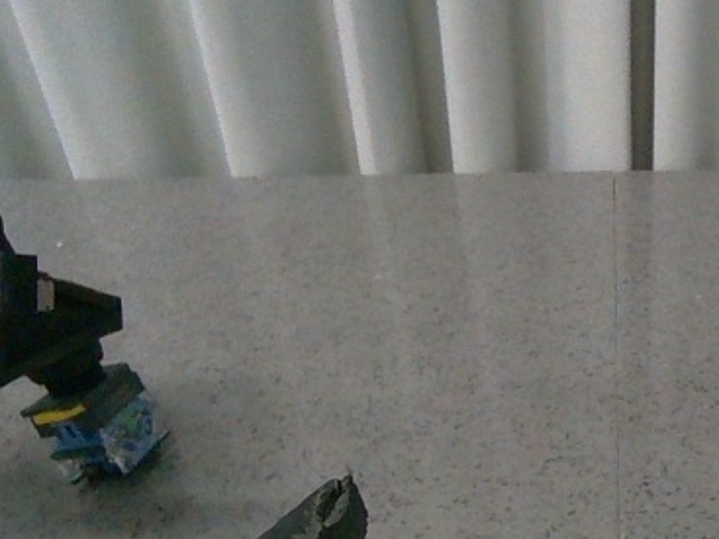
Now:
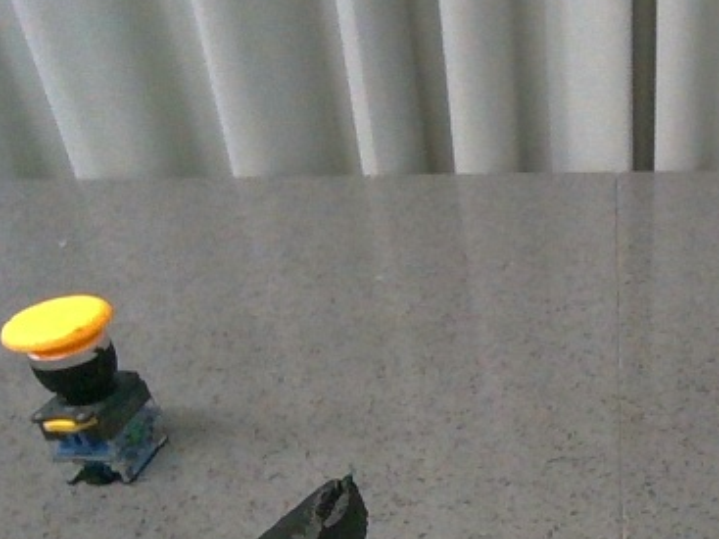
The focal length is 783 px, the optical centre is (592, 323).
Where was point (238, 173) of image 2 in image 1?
[236, 172]
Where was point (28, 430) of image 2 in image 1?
[24, 430]
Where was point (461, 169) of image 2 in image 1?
[459, 168]
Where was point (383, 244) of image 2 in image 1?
[380, 243]
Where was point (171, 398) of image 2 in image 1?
[168, 399]
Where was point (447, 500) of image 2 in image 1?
[444, 500]
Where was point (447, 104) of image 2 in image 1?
[445, 104]
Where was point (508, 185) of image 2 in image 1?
[506, 184]
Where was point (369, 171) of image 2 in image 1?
[367, 170]
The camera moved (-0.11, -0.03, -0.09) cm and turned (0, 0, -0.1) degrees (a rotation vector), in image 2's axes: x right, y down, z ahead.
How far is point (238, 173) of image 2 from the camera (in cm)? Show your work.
In image 1: (236, 172)
Lens distortion: small
Without the rotation = (236, 172) rotated by (0, 0, 0.1) degrees = (236, 171)
Disparity in x = 236 - 238 = -2 px, too small to triangulate
Depth by eye ~ 67.5 cm
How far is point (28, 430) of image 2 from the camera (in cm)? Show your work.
In image 1: (24, 430)
Lens distortion: too large to triangulate
Depth by eye ~ 36.8 cm
